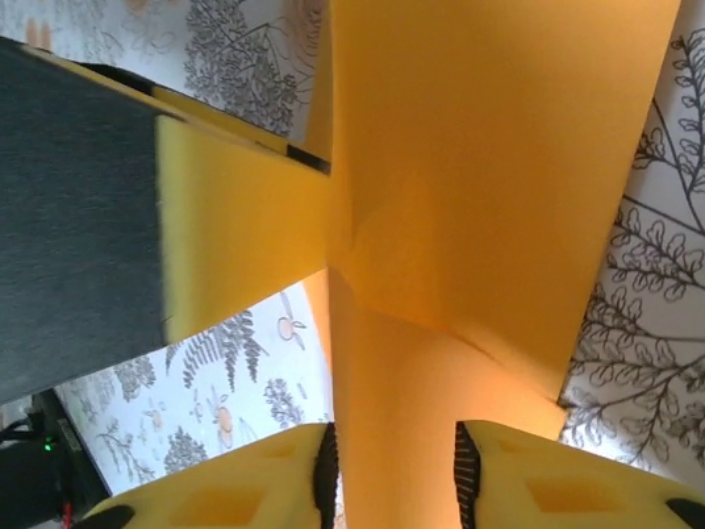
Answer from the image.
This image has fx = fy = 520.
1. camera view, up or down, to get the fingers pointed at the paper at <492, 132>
Up.
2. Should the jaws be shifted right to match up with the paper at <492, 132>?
Yes.
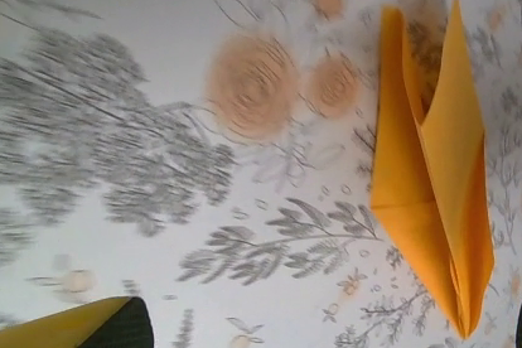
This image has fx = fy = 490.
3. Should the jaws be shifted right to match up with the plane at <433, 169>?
Yes.
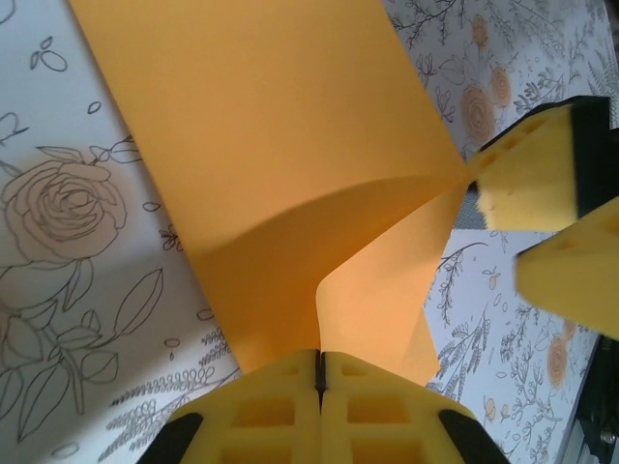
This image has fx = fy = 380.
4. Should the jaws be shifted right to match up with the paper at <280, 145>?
No.
